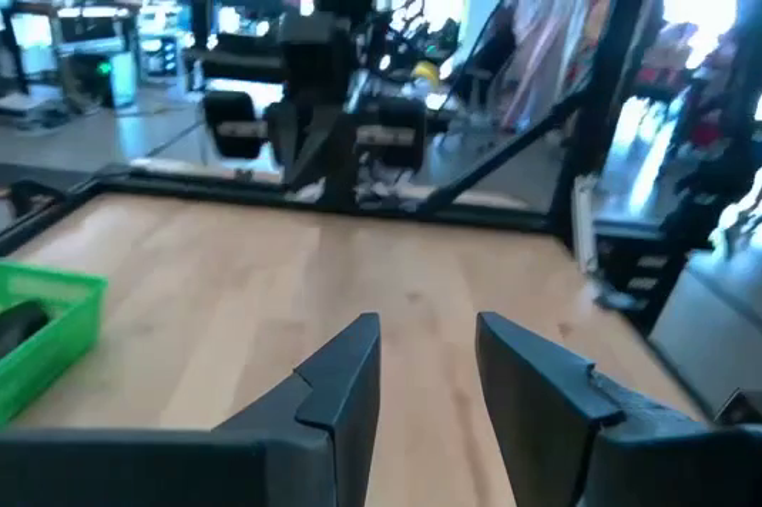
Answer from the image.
Question: would 9 cm of forward travel leave the gripper short of the green basket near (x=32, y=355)
Answer: Yes.

Question: Report the horizontal and vertical correction that brings the gripper in line with the green basket. (in centimeters) A rough figure will do.
Answer: Move the gripper 28 cm left and 13 cm down.

